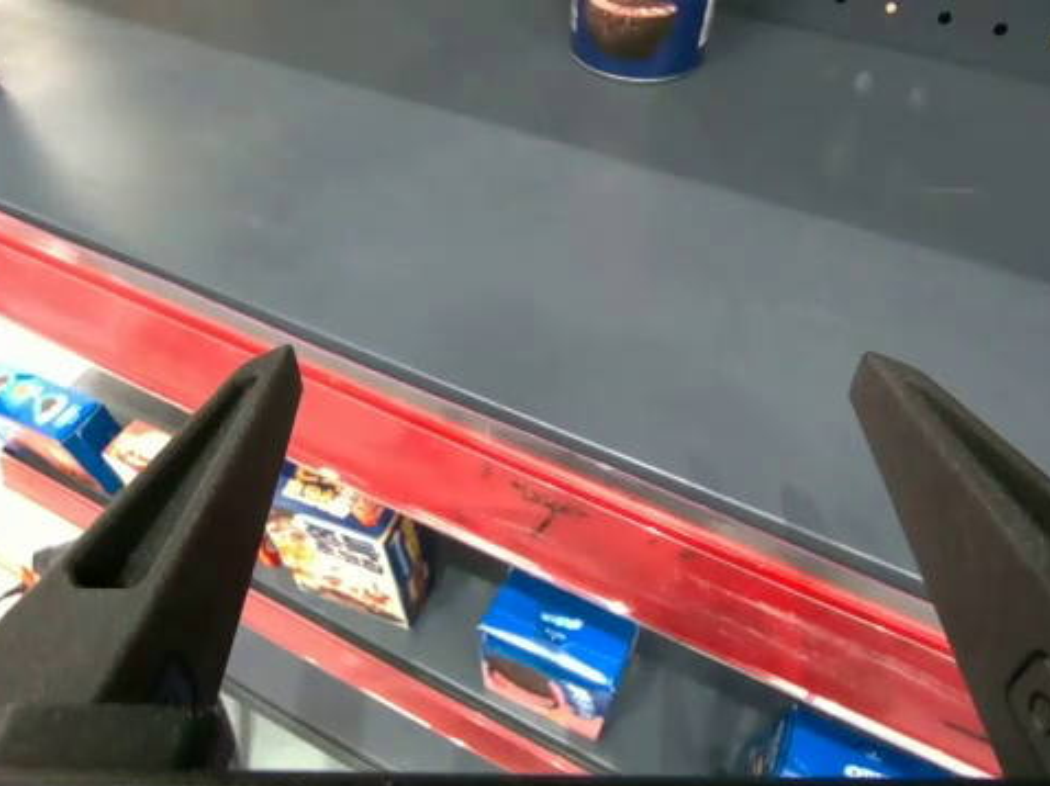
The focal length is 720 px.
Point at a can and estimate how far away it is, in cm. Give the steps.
Location: (638, 36)
Edge pixels: (572, 41), (706, 41)
Apparent span = 706 − 572 = 134 px
Actual span ≈ 6.7 cm
Distance = focal length × actual span ÷ apparent span = 720 × 6.7 ÷ 134 = 36.0 cm
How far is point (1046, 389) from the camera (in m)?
0.252
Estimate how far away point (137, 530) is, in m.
0.083
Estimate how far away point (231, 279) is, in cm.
26.7
